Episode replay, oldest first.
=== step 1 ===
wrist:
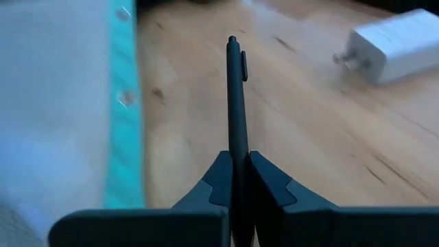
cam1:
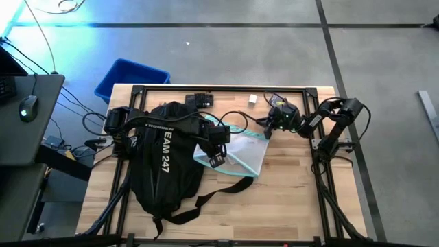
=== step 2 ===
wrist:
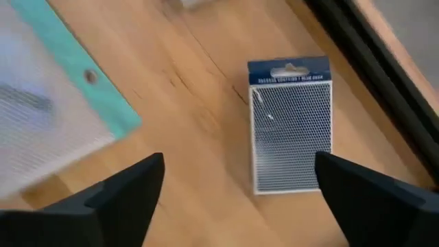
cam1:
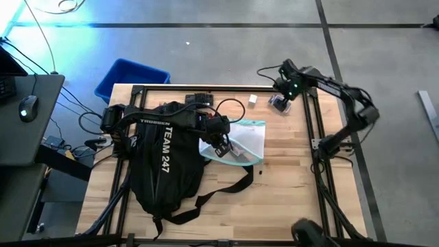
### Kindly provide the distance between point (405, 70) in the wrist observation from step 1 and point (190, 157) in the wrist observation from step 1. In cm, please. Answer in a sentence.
It comes to 14.1 centimeters.

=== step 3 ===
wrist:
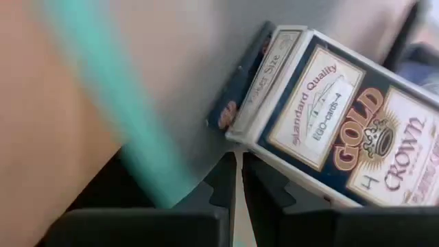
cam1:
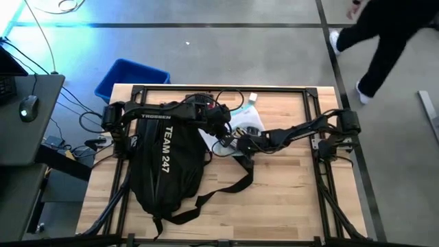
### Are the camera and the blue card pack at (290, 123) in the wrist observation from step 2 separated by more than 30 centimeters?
No

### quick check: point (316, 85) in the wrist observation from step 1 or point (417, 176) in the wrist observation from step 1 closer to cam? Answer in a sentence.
That would be point (417, 176) in the wrist observation from step 1.

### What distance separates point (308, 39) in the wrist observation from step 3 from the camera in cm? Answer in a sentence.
Point (308, 39) in the wrist observation from step 3 sits about 9.9 centimeters away.

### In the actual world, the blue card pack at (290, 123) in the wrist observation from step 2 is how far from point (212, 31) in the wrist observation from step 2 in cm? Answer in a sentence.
It's about 10.1 centimeters.

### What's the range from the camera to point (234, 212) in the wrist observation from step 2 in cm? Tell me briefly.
20.7 centimeters or so.

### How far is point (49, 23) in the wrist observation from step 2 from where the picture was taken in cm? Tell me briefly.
Maybe 19.3 centimeters.

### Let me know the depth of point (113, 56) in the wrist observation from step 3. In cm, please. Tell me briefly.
12.3 centimeters, roughly.

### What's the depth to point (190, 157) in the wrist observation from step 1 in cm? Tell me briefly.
13.9 centimeters or so.

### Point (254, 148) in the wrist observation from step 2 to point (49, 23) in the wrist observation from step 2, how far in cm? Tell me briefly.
roughly 20.7 centimeters

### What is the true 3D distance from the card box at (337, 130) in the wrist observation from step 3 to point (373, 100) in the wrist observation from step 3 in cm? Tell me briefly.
Close to 2.3 centimeters.

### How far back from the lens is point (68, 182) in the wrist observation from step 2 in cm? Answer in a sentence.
I'd estimate 21.1 centimeters.

